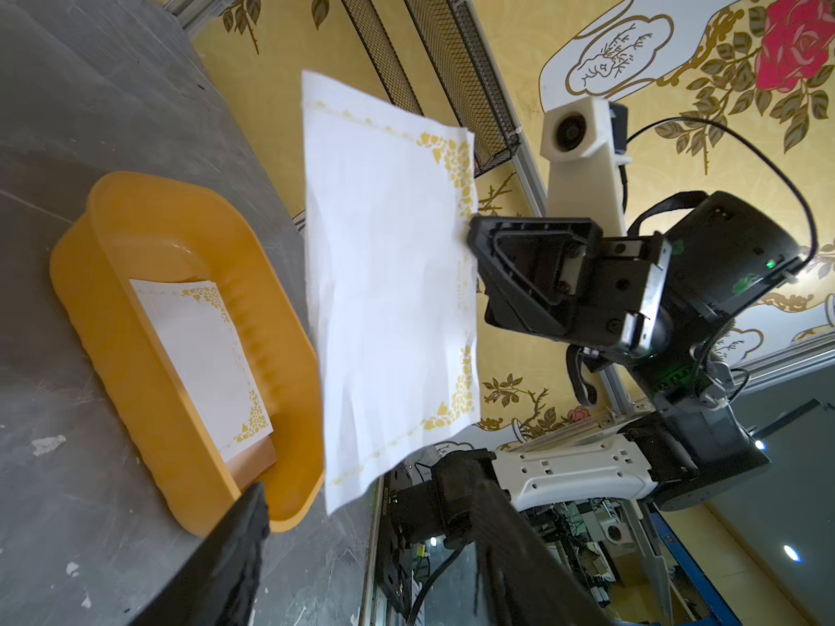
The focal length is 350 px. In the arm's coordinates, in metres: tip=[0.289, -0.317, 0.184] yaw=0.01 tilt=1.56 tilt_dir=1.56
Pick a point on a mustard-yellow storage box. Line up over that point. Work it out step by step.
Mustard-yellow storage box: at (122, 347)
Where the gripper would land: below the image
Error right in the image ~ -0.051 m
Error up in the image ~ 0.105 m
Image right, in the arm's axes = (cos(yaw), sin(yaw)) = (cos(0.01), sin(0.01)) = (1.000, 0.010)
Image up, in the arm's axes = (-sin(yaw), cos(yaw)) = (-0.010, 1.000)
Move = error right * image right + error up * image up = -0.051 * (1.000, 0.010) + 0.105 * (-0.010, 1.000) = (-0.052, 0.104) m
Goal = tip + move = (0.289, -0.317) + (-0.052, 0.104) = (0.237, -0.213) m
Length of the move = sqrt((-0.052)**2 + 0.104**2) = 0.116 m
Already lined up (within 0.02 m)? 0.116 >= 0.02, so no
